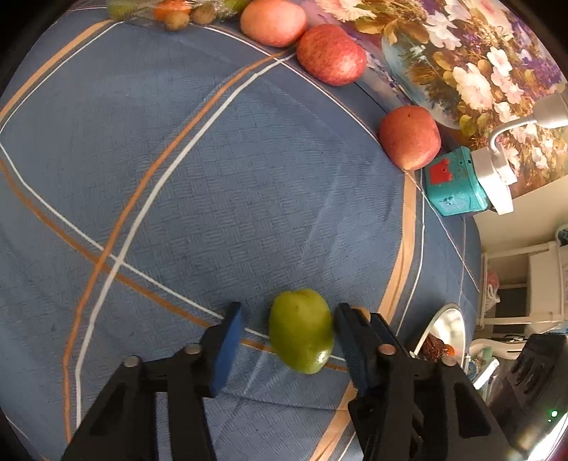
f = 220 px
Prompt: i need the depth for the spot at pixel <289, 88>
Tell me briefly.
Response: I'd estimate 6.2 in.

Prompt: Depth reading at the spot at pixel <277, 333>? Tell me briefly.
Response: Its depth is about 4.4 in.

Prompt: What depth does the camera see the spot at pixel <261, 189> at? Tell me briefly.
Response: The depth is 5.3 in.

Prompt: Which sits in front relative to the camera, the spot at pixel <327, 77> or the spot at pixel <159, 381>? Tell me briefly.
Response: The spot at pixel <159, 381>, it seems.

